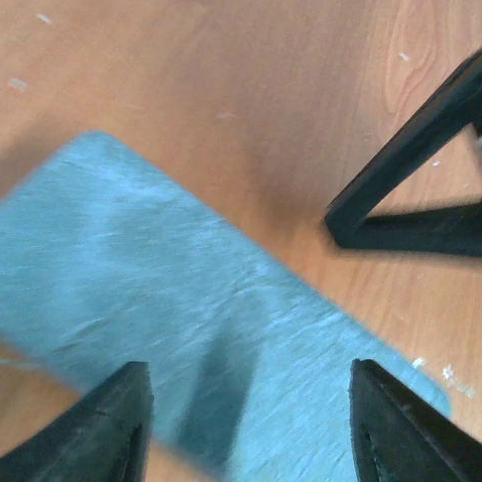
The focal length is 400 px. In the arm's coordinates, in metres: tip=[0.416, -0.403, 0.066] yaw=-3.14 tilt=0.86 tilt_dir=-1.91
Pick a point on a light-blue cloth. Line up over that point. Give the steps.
Light-blue cloth: pixel (100, 267)
Going straight down, the gripper lands at: (217, 387)
Offset right in the image ~ -0.038 m
Offset up in the image ~ 0.032 m
Image right, in the arm's axes = (cos(yaw), sin(yaw)) = (cos(-3.14), sin(-3.14)) = (-1.000, -0.002)
Image up, in the arm's axes = (-sin(yaw), cos(yaw)) = (0.002, -1.000)
Move = offset right * image right + offset up * image up = -0.038 * (-1.000, -0.002) + 0.032 * (0.002, -1.000) = (0.038, -0.032) m
New position = tip + move = (0.416, -0.403) + (0.038, -0.032) = (0.454, -0.435) m
Length of the move = sqrt(0.038**2 + (-0.032)**2) = 0.050 m
Lined up before the move (within 0.02 m)? 0.050 >= 0.02, so no
